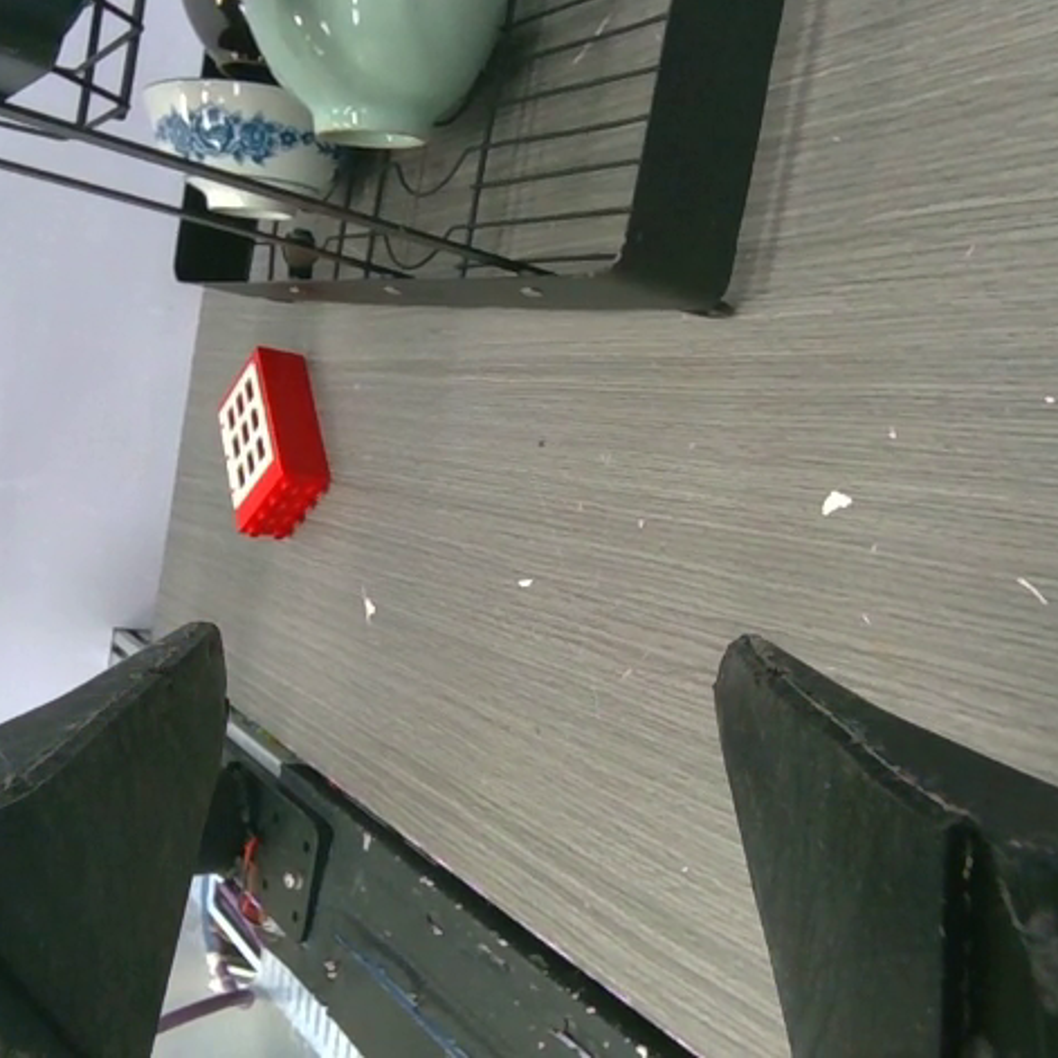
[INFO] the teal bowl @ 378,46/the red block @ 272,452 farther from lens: red block
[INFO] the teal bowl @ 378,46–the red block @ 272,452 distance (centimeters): 23
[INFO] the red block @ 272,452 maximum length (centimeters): 11
